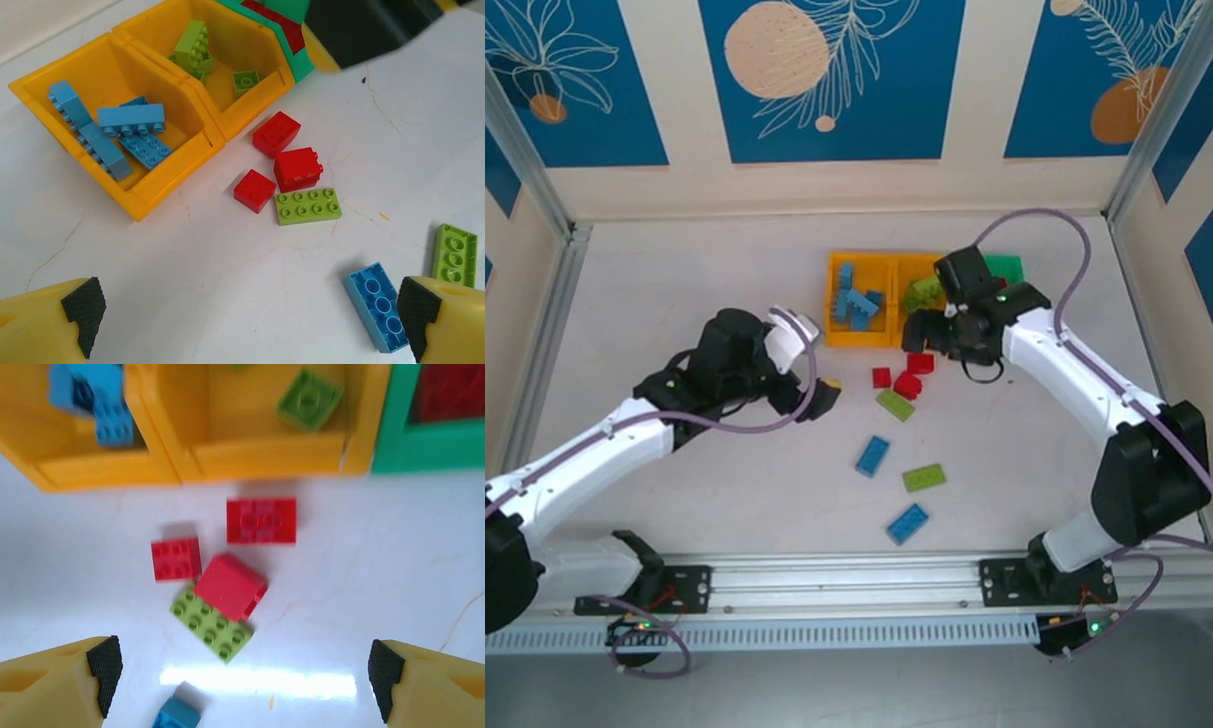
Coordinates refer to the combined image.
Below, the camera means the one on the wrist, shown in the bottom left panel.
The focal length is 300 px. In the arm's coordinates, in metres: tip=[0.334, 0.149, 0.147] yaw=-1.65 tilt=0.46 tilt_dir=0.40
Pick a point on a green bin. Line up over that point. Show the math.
Green bin: at (394, 432)
Where the gripper would land: (284, 580)
Offset right in the image ≈ 0.060 m
Offset up in the image ≈ 0.089 m
Image right, in the arm's axes = (cos(yaw), sin(yaw)) = (cos(-1.65), sin(-1.65)) = (-0.079, -0.997)
Image up, in the arm's axes = (-sin(yaw), cos(yaw)) = (0.997, -0.079)
Move = offset right * image right + offset up * image up = 0.060 * (-0.079, -0.997) + 0.089 * (0.997, -0.079) = (0.084, -0.067) m
New position = tip + move = (0.334, 0.149) + (0.084, -0.067) = (0.418, 0.082) m
Length of the move = sqrt(0.084^2 + (-0.067)^2) = 0.107 m
Lined up before moving (within 0.02 m)? 0.107 >= 0.02, so no
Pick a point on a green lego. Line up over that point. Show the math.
Green lego: at (212, 626)
Where the gripper would land: (284, 580)
Offset right in the image ≈ -0.054 m
Offset up in the image ≈ -0.037 m
Image right, in the arm's axes = (cos(yaw), sin(yaw)) = (cos(-1.65), sin(-1.65)) = (-0.079, -0.997)
Image up, in the arm's axes = (-sin(yaw), cos(yaw)) = (0.997, -0.079)
Move = offset right * image right + offset up * image up = -0.054 * (-0.079, -0.997) + (-0.037) * (0.997, -0.079) = (-0.033, 0.057) m
New position = tip + move = (0.334, 0.149) + (-0.033, 0.057) = (0.301, 0.206) m
Length of the move = sqrt((-0.033)^2 + 0.057^2) = 0.066 m
Lined up before moving (within 0.02 m)? 0.066 >= 0.02, so no
